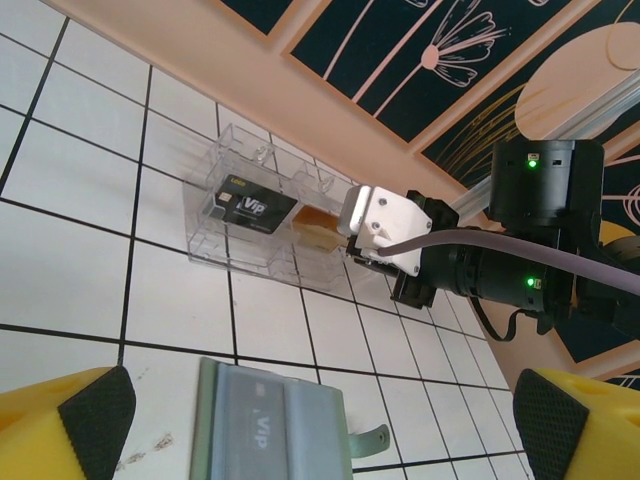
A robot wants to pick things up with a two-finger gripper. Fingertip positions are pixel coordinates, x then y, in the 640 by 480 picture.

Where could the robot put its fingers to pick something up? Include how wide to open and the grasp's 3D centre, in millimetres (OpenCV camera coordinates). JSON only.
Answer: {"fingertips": [[360, 421], [368, 469]], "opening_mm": 43, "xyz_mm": [45, 197, 383]}

